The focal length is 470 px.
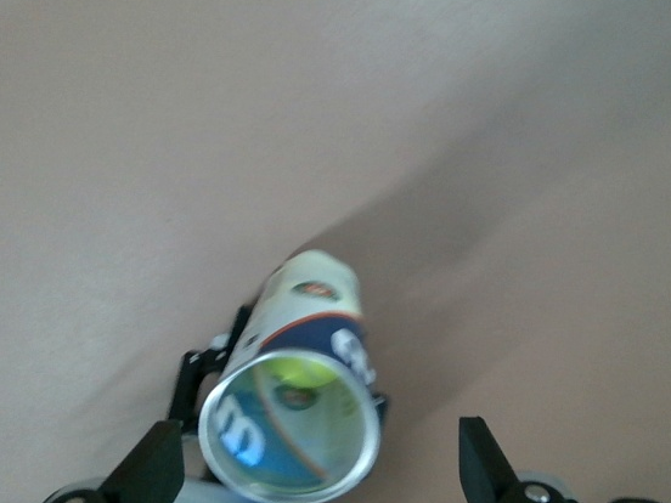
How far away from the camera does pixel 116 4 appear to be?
0.353 metres

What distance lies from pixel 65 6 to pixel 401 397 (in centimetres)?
41.3

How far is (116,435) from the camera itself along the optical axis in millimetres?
431

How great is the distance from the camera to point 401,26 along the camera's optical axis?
354mm

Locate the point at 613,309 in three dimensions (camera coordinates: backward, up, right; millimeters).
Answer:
(-402, -51, 244)

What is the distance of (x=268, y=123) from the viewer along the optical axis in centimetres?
37.0

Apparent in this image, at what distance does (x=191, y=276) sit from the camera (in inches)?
15.64

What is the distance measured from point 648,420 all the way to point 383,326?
0.270 m

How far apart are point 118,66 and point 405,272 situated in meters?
0.277

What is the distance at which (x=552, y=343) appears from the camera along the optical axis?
40.9 cm

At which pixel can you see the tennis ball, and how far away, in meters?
(305,371), 0.248 meters

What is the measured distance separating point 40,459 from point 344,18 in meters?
0.468

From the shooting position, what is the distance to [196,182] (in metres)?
0.381

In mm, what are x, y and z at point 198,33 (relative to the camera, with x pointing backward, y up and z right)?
(-357, 164, -102)

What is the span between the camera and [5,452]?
1.429 ft

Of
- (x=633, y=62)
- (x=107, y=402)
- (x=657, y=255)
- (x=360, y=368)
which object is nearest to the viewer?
(x=360, y=368)

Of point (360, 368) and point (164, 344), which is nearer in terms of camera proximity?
point (360, 368)

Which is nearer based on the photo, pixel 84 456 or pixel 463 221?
pixel 463 221
